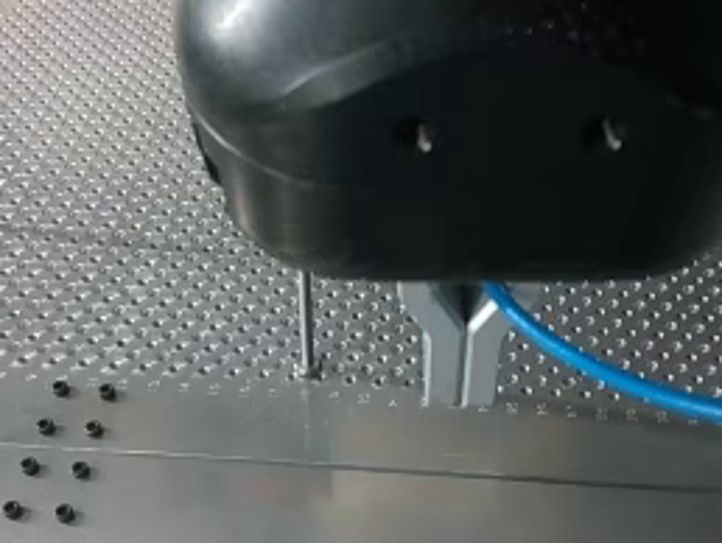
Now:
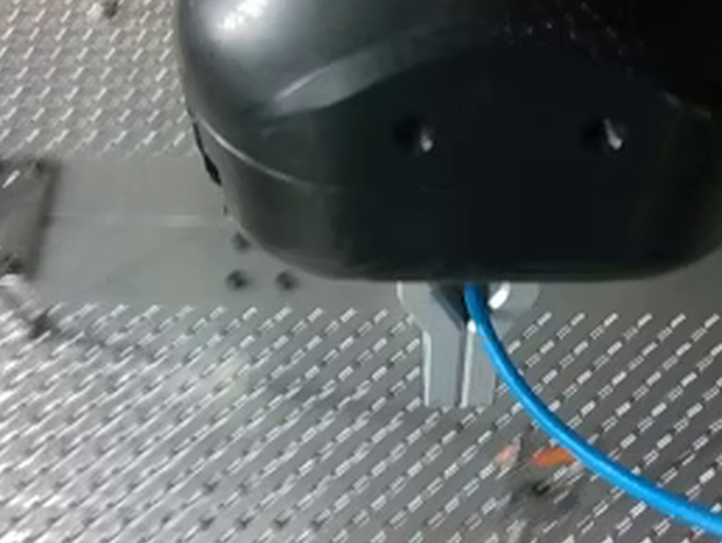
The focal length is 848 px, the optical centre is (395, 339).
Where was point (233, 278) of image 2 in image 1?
[10, 507]
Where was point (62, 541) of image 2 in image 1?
out of view
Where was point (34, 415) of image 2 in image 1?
out of view
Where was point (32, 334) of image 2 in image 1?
out of view
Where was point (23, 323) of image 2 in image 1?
out of view
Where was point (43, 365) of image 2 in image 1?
out of view
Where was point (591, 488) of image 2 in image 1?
out of view
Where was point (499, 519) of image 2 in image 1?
out of view
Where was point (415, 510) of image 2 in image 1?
out of view
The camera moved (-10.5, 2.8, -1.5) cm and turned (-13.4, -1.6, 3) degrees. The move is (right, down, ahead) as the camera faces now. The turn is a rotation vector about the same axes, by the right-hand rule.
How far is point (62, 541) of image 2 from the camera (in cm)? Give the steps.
In image 1: out of view, so can't triangulate
Depth by eye ≈ 45.2 cm
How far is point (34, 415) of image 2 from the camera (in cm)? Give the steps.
In image 1: out of view, so can't triangulate
Depth by eye ≈ 48.8 cm
